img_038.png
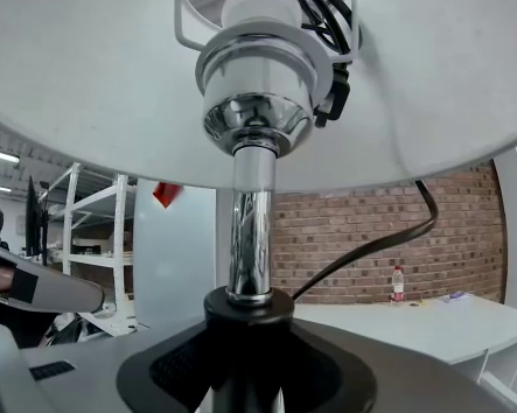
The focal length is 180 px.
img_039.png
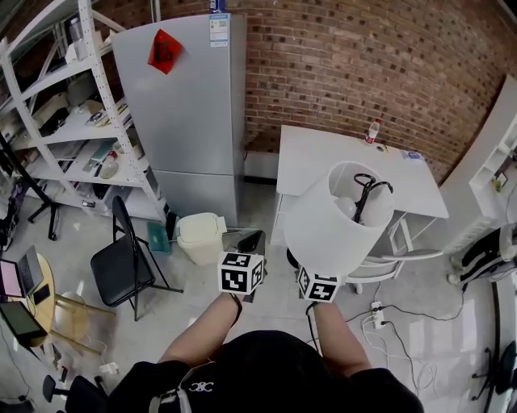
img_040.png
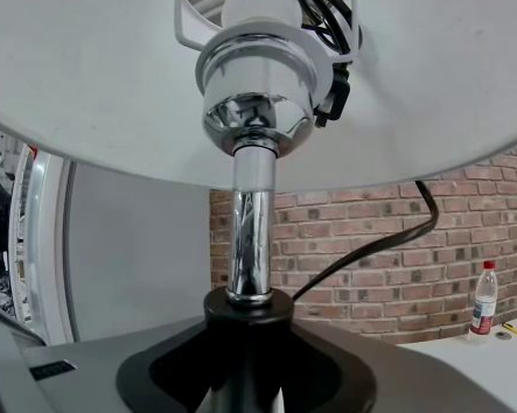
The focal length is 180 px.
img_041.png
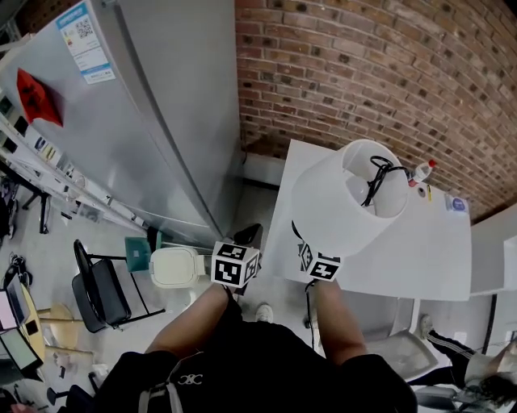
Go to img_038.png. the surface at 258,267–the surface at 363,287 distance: 48.4 inches
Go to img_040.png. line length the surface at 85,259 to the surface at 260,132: 15.0 inches
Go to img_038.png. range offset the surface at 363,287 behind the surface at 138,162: 33.7 inches
